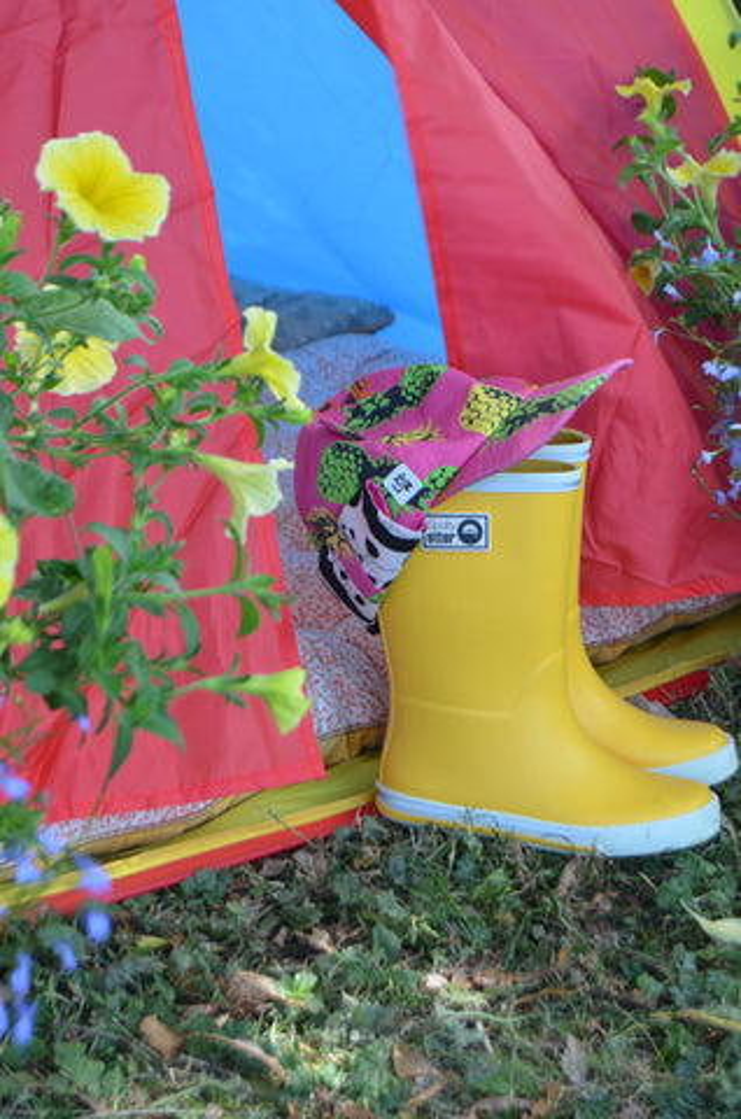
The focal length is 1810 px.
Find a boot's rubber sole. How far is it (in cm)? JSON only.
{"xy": [562, 831], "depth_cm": 102.1}
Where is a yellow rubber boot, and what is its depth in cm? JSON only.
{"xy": [509, 686], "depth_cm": 103.5}
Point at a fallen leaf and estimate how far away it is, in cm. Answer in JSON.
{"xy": [248, 1052], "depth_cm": 86.6}
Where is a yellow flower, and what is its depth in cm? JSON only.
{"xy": [103, 187], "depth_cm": 67.9}
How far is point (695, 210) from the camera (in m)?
1.131
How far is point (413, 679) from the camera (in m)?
1.058
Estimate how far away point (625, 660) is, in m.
1.256
